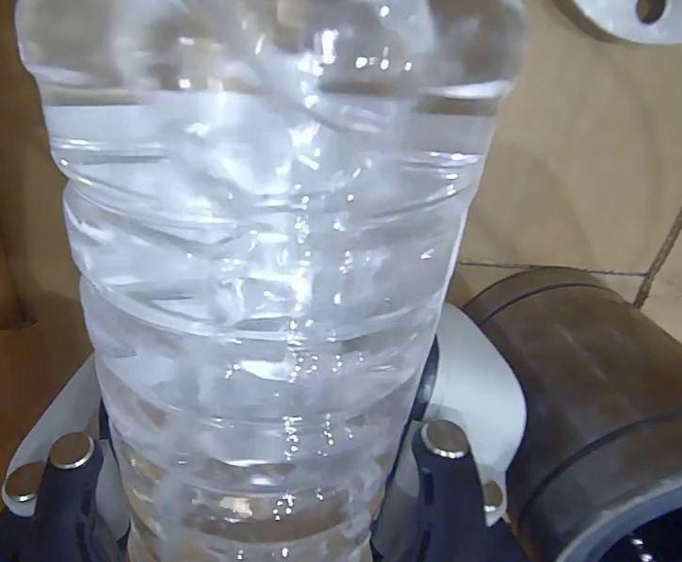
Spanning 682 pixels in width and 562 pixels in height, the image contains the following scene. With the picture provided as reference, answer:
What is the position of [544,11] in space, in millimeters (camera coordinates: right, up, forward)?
(44, 58, 107)

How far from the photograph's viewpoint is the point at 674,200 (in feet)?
0.434

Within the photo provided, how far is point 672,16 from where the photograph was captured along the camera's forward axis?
0.104m

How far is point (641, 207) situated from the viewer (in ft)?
0.433

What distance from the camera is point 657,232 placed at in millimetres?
136

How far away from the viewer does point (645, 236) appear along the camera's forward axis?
136mm

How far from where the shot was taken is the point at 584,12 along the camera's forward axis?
102 millimetres

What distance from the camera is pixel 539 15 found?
0.352ft

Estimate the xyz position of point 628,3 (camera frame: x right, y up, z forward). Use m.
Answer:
(0.058, 0.056, 0.101)

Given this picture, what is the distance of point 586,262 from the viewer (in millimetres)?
139
